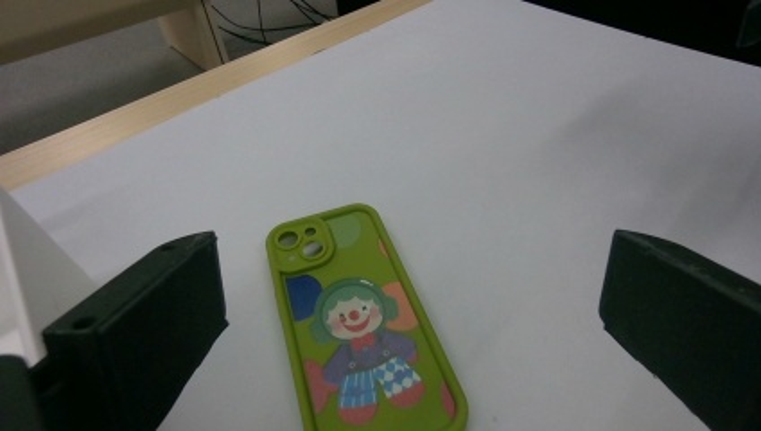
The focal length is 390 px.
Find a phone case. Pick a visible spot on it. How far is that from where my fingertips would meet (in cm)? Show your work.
Where the fingertips would meet: pixel (412, 242), depth ≈ 11.4 cm
Phone case: pixel (374, 374), depth ≈ 19.0 cm
Forward = object depth − fingertip depth = 19.0 − 11.4 = 7.6 cm
Right of the fingertips ≈ -1.2 cm
Down from the fingertips ≈ 7.0 cm
Straight-line distance = √(forward² + right² + down²) = √(7.6² + (-1.2)² + 7.0²) = 10.4 cm
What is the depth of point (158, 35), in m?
2.039
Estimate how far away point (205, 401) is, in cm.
19.3
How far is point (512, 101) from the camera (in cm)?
37.5
